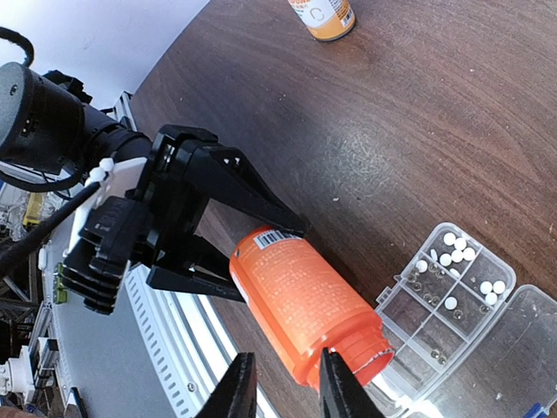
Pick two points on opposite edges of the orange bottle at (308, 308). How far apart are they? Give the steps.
Actual span ≈ 4.8 cm
Endpoints: (267, 337), (346, 282)
Apparent span = √((346 − 267)² + (337 − 282)²) = 96 px
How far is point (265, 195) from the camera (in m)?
0.193
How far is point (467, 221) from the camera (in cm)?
17.4
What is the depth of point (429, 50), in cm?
21.8
